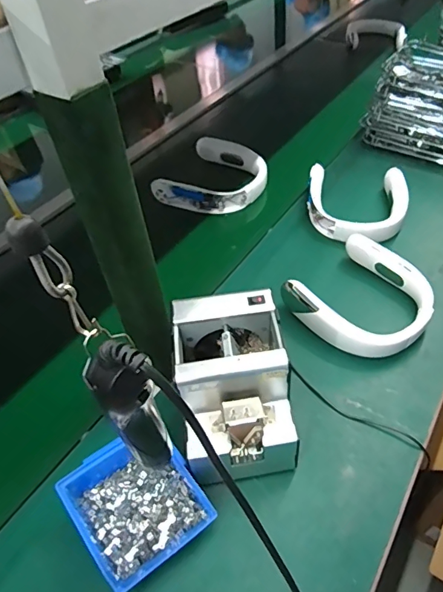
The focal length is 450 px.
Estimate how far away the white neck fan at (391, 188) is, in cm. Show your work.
Edge pixels: (307, 202), (408, 202)
Real span: about 20.2 cm
Apparent span = 408 - 307 = 101 px
Distance from the camera = focal length * real span / apparent span = 450 * 20.2 / 101 = 90.0 cm
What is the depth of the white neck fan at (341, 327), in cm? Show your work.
Edge pixels: (346, 240), (428, 323)
Real span: about 18.6 cm
Apparent span = sqrt((428 - 346)^2 + (323 - 240)^2) = 117 px
Distance from the camera = focal length * real span / apparent span = 450 * 18.6 / 117 = 71.5 cm
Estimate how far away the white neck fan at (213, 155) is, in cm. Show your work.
Edge pixels: (151, 182), (267, 181)
Real span: about 24.8 cm
Apparent span = sqrt((267 - 151)^2 + (182 - 181)^2) = 116 px
Distance from the camera = focal length * real span / apparent span = 450 * 24.8 / 116 = 96.2 cm
